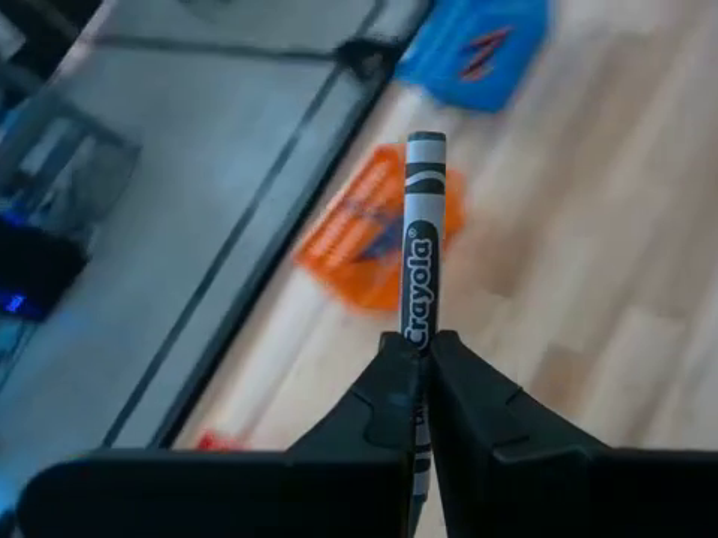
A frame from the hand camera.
depth from camera for the grey crayon at (422, 238)
A rough figure will do.
104 mm
The spot at pixel (569, 206) to the grey crayon at (422, 238), how far? A rough figure will do.
359 mm
quick check: the spot at pixel (204, 99) or the spot at pixel (436, 359) closer to cam?
the spot at pixel (436, 359)
Is it the spot at pixel (482, 177) or the spot at pixel (126, 129) that's farther from the camera?
the spot at pixel (126, 129)
what is distance of the spot at pixel (178, 247) to the camera
A rough figure will do.
2367 mm
What's the z-distance of the spot at pixel (569, 206) from the camera? A rough figure will do.
417 mm
